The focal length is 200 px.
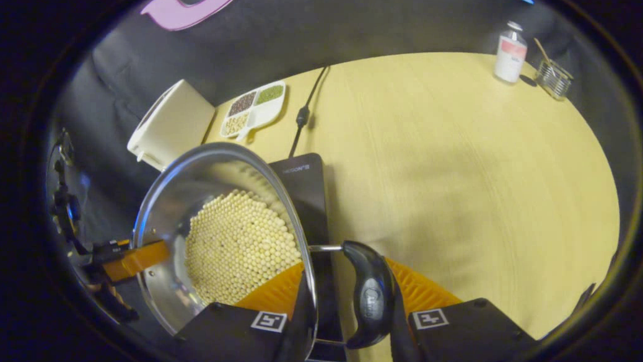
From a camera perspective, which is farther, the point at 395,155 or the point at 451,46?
the point at 451,46

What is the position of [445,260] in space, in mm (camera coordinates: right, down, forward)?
(135, 101, 173)

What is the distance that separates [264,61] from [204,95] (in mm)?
182

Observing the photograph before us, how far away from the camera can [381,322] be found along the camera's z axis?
0.249 feet

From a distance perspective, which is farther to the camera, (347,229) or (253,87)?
(253,87)

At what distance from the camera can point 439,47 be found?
31.9 centimetres

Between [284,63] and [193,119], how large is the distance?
26.0 cm

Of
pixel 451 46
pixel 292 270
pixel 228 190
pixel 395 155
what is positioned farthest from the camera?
pixel 451 46

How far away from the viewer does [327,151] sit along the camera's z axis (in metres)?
0.293

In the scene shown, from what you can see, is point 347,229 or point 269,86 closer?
point 347,229

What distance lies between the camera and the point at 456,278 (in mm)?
158

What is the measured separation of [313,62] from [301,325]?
514 mm

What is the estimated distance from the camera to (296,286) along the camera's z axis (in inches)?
4.13

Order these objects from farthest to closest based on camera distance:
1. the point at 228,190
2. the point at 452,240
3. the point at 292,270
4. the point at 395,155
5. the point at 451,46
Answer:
the point at 451,46 > the point at 395,155 > the point at 228,190 > the point at 452,240 > the point at 292,270

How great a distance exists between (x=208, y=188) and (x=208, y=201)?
0.023m

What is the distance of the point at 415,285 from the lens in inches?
3.70

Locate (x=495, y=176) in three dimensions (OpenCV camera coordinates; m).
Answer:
(0.227, -0.006, 0.188)

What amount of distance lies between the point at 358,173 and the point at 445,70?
0.329 m

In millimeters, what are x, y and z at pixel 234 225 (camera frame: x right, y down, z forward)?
(-102, 58, 209)

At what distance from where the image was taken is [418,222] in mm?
205

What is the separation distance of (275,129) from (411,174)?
0.248 meters

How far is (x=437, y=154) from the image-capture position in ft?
0.763

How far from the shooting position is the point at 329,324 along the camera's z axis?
14.1 centimetres
